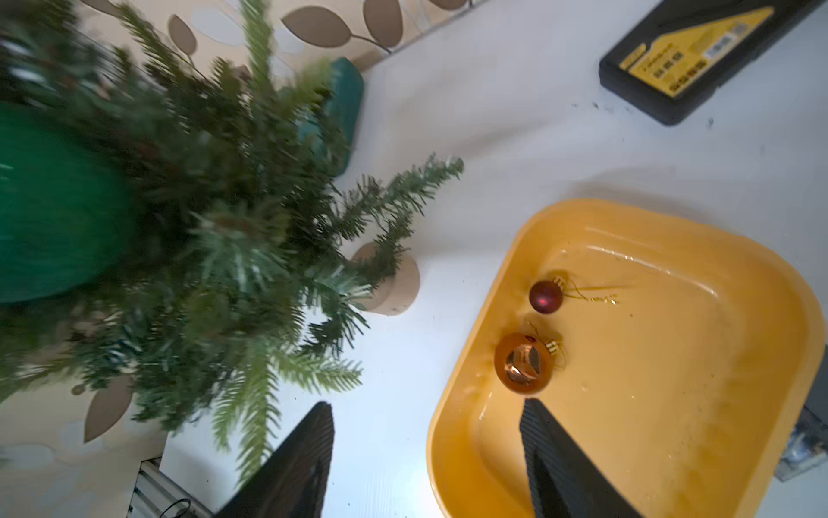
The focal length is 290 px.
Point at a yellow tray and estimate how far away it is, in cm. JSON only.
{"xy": [677, 394], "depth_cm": 20.8}
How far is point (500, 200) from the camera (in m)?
0.321
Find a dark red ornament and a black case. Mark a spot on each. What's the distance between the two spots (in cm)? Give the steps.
Dark red ornament: at (544, 294), depth ≈ 25.0 cm
Black case: at (631, 85), depth ≈ 25.6 cm
Difference across the image ≈ 18.9 cm
Depth difference = 25.6 - 25.0 = 0.6 cm
Straight-line distance = √(difference across the image² + depth difference²) = √(18.9² + 0.6²) = 18.9 cm
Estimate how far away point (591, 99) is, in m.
0.295
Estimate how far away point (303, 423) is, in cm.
8.6
